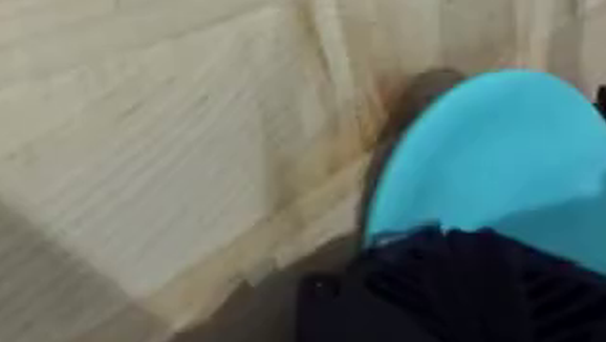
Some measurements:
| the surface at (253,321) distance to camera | 16 cm |
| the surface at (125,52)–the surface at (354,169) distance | 8 cm |
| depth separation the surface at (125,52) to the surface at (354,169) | 6 cm |
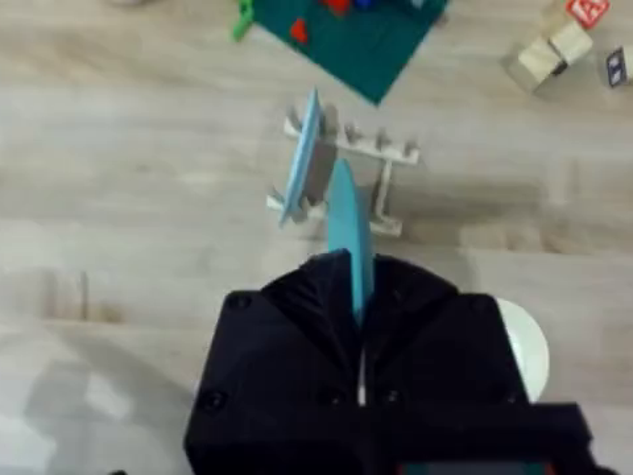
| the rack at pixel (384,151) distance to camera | 44 cm |
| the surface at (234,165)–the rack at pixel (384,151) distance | 14 cm |
